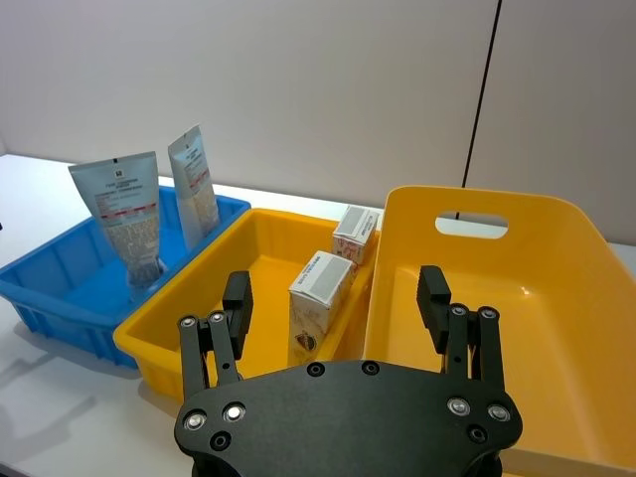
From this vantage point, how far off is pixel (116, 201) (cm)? 35.1 cm
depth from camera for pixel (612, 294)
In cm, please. 32.2 cm
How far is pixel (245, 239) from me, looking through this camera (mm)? 474 mm
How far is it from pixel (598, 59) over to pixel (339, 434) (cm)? 52.7 cm
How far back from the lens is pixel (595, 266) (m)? 0.349 m
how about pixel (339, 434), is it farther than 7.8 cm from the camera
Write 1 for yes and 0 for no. 1
